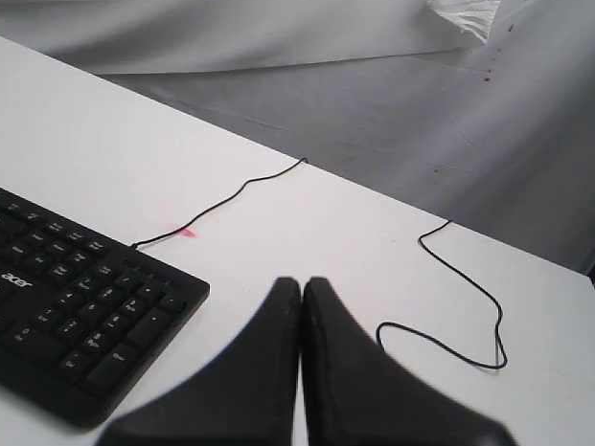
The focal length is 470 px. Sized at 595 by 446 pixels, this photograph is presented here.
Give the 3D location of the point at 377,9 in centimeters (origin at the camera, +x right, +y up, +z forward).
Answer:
(18.3, 49.3, 107.6)

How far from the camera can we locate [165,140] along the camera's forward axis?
64.3 centimetres

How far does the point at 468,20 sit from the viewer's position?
3.284 feet

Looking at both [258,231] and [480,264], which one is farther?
[480,264]

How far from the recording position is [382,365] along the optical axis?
76mm

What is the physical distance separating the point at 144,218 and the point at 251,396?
0.436 meters

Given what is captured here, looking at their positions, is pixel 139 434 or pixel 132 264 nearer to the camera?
pixel 139 434

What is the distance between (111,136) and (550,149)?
3.241 ft

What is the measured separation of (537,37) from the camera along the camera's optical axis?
1030 mm

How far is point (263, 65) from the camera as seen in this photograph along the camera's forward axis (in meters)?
1.207

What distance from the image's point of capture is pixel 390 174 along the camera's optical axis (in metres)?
1.256

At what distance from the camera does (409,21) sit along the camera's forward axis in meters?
1.069

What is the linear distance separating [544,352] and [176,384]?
0.364 meters

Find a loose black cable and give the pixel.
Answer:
[474, 283]

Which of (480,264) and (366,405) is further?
(480,264)

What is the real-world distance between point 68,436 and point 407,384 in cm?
26.5

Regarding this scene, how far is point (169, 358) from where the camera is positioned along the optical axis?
0.339m

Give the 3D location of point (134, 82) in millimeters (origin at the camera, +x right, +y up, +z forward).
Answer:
(-457, 394, 1314)
